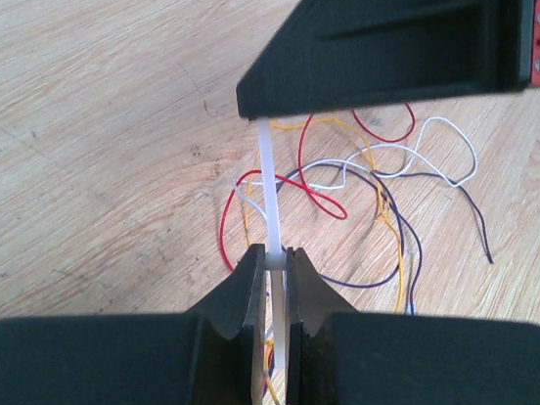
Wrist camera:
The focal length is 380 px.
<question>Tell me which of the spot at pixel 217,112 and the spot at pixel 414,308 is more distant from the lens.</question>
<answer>That's the spot at pixel 217,112.</answer>
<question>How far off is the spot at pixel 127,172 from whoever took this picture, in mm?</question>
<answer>It's roughly 251 millimetres from the lens.</answer>
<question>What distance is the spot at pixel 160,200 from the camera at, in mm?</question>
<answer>247 millimetres from the camera.</answer>
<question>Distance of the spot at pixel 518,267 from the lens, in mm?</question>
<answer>Around 301 millimetres.</answer>
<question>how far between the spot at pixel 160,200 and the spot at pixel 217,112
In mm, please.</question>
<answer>Approximately 90 millimetres.</answer>
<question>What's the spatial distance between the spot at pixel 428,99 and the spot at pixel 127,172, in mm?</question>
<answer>Around 198 millimetres, point to point.</answer>
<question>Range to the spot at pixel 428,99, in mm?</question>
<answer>The spot at pixel 428,99 sits about 108 millimetres away.</answer>
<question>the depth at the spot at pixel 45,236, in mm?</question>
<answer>About 216 millimetres from the camera.</answer>
